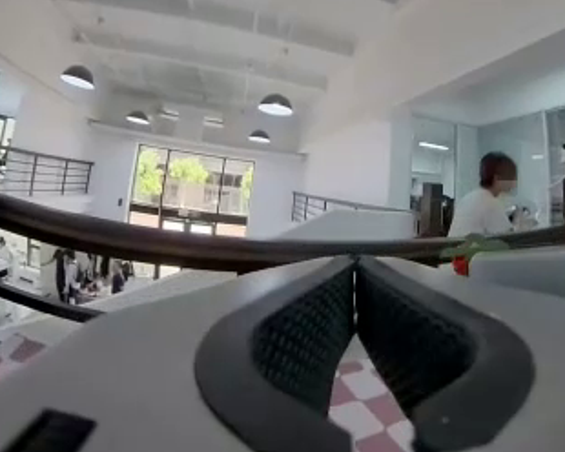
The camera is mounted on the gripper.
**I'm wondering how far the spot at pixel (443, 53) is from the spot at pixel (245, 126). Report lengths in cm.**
542.1 centimeters

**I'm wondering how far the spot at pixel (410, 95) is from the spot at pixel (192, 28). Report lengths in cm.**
385.5 centimeters

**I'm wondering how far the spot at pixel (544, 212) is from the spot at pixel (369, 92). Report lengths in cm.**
287.7 centimeters

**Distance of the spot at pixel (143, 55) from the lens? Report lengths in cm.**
468.5 centimeters

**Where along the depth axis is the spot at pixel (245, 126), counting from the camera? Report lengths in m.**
6.596 meters

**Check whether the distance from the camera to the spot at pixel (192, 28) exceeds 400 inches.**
Nope

